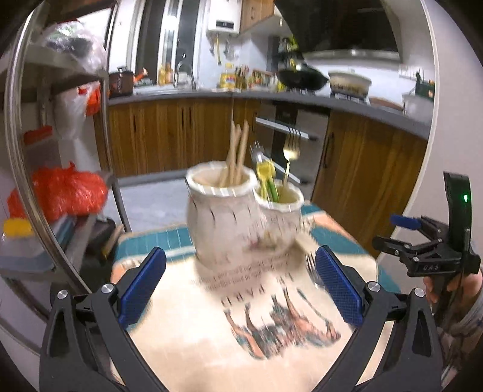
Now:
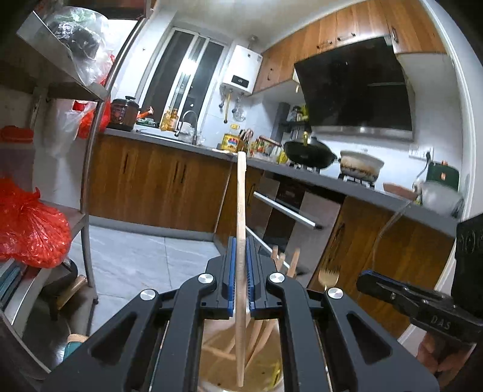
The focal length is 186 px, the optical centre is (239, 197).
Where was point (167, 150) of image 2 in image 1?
[170, 101]
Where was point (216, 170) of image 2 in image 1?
[220, 107]
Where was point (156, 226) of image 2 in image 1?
[175, 170]
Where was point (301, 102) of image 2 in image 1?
[288, 33]
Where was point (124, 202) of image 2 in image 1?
[142, 157]
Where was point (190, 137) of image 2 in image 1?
[189, 84]
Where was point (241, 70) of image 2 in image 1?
[223, 14]
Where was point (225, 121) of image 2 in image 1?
[219, 63]
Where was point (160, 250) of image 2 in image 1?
[184, 190]
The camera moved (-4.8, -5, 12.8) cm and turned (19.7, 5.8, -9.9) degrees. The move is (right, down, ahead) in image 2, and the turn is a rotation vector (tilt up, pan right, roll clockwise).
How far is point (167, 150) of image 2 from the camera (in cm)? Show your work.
In image 1: (170, 101)
Lens distortion: too large to triangulate
Depth ≈ 127.8 cm
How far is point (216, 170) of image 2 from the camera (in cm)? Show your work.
In image 1: (220, 107)
Lens distortion: too large to triangulate
Depth ≈ 148.1 cm
